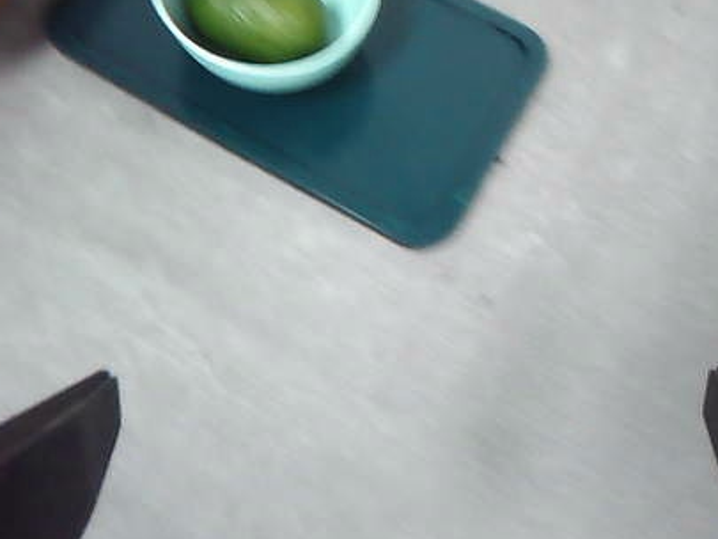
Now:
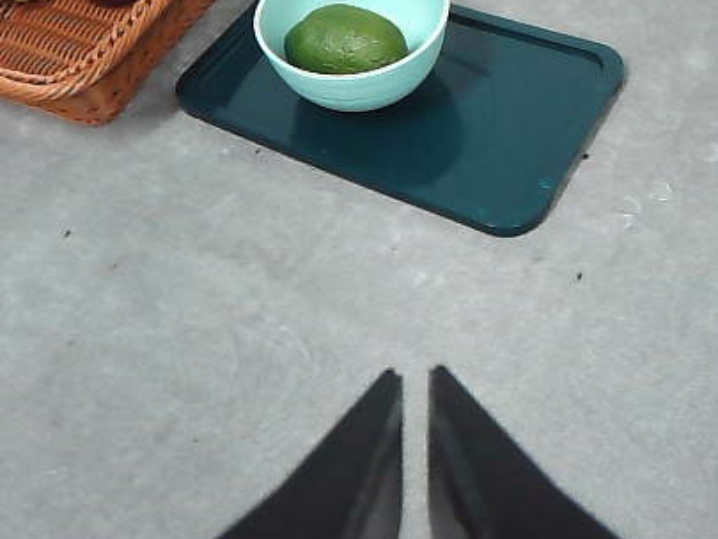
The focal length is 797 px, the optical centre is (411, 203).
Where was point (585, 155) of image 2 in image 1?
[500, 161]
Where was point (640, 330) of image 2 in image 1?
[537, 362]
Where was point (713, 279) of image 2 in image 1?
[606, 311]
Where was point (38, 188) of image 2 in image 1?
out of view
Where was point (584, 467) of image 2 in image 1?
[475, 500]
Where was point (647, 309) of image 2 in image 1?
[545, 340]
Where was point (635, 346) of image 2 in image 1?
[531, 379]
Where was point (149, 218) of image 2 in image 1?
[22, 194]
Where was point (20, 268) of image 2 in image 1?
out of view
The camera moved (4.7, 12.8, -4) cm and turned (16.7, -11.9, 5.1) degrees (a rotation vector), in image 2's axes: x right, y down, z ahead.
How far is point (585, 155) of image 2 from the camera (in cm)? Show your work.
In image 1: (500, 161)
Lens distortion: small
Without the rotation = (500, 161) rotated by (-16.7, 11.9, -5.1) degrees = (686, 385)
Parallax in y = 385 - 155 = 230 px
Pixels from centre = 385 - 203 = 182 px
Depth = (focal length * move down - pixels from centre * move ahead) / parallax = (797 * 12.8 - 182 * (-4)) / 230 = (10201.6 - (-728)) / 230 = 10929.6 / 230 = 47.5 cm
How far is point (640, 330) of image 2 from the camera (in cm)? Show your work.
In image 1: (537, 362)
Lens distortion: small
Without the rotation = (537, 362) rotated by (-16.7, 11.9, -5.1) degrees = (769, 624)
Parallax in y = 624 - 330 = 294 px
Pixels from centre = 624 - 203 = 421 px
Depth = (focal length * move down - pixels from centre * move ahead) / parallax = (797 * 12.8 - 421 * (-4)) / 294 = (10201.6 - (-1684)) / 294 = 11885.6 / 294 = 40.4 cm
